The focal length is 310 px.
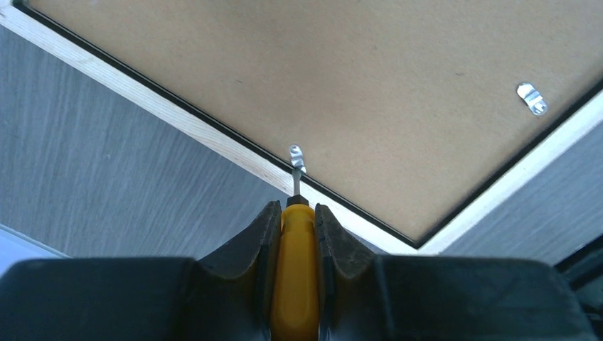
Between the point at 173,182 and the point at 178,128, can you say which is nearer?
the point at 178,128

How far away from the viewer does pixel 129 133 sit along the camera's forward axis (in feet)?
0.77

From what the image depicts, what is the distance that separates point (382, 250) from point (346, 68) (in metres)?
0.14

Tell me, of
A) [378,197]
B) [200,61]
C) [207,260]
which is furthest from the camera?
[378,197]

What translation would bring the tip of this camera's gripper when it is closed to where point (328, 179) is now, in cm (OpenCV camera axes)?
(2.2, -1.3, 7.3)

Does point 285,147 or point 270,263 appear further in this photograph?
point 285,147

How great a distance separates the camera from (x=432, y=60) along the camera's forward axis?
17.4cm

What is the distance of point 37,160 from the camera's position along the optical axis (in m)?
0.26

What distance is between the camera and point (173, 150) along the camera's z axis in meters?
0.24

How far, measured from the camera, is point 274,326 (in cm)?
8.3

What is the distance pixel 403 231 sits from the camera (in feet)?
0.77

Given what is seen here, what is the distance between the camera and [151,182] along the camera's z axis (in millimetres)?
254

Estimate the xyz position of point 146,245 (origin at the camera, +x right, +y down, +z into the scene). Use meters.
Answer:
(-0.147, 0.069, 0.290)

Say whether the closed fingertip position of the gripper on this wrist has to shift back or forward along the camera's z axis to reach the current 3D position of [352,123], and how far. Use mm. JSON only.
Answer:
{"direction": "forward", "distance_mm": 50}

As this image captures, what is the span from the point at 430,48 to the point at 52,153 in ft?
0.97

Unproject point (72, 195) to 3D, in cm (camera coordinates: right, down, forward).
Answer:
(-20.5, 2.0, 27.1)

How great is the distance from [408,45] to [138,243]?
28.2 centimetres

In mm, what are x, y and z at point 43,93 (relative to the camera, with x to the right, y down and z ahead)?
(-193, -59, 227)

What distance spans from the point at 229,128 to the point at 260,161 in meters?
0.03

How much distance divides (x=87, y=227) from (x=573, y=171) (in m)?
0.40

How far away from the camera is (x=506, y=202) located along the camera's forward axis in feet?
0.73

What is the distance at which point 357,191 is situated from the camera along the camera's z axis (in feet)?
0.73

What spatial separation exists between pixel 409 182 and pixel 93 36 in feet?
0.76

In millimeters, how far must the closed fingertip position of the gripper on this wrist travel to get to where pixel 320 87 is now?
84

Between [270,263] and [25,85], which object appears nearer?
[270,263]

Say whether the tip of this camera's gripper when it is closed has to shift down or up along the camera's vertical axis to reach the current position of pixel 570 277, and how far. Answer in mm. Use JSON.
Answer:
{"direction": "down", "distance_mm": 66}

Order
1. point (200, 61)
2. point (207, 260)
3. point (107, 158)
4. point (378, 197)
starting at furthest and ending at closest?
point (107, 158) → point (378, 197) → point (200, 61) → point (207, 260)
